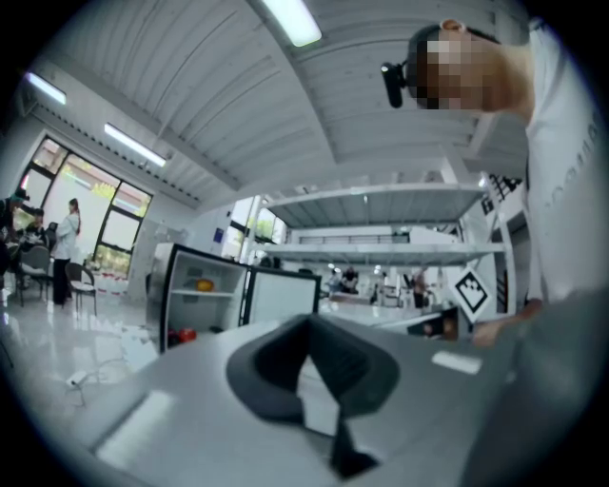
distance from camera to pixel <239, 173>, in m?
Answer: 2.349 metres
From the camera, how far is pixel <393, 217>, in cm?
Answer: 121.6 centimetres
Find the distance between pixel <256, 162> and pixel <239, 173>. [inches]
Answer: 20.2 inches
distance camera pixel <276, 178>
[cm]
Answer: 222.0 centimetres
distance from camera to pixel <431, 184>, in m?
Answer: 0.726 metres
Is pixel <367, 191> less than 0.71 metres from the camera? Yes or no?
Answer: no
